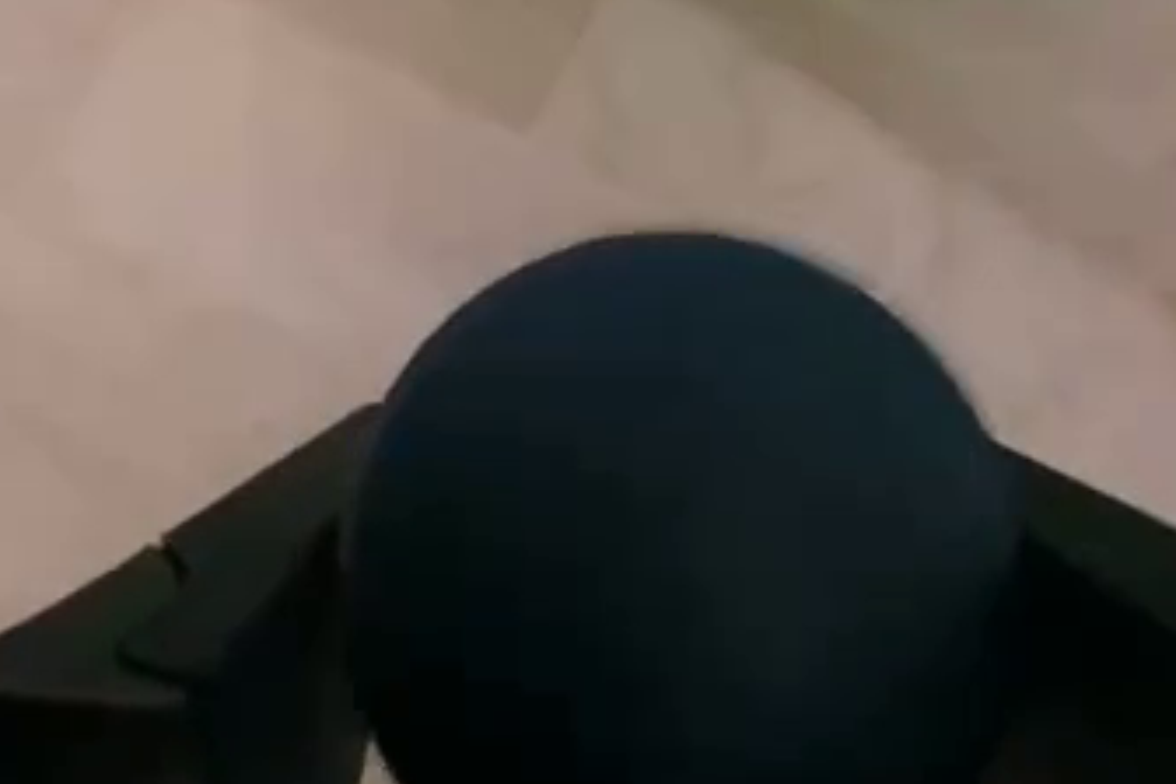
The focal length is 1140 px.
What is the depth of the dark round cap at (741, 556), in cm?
7.4
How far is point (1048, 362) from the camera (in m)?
0.187
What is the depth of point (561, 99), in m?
0.192
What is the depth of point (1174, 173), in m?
0.196
